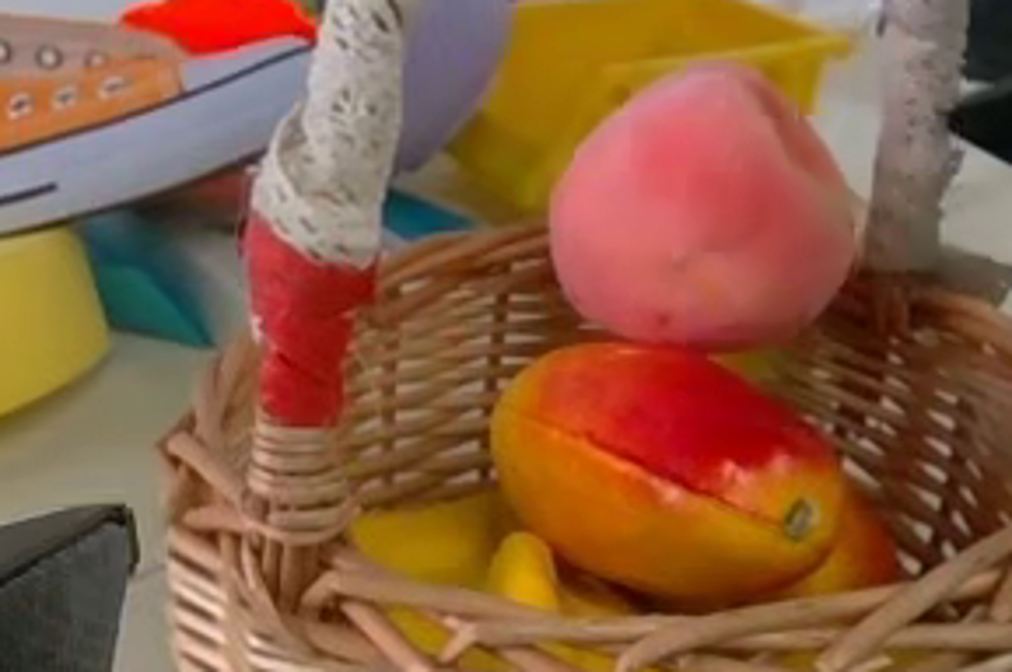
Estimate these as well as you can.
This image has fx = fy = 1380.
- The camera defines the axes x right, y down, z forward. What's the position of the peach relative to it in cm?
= (5.0, -5.1, 29.4)
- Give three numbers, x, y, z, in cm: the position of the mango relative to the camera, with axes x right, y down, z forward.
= (4.0, 0.5, 27.2)
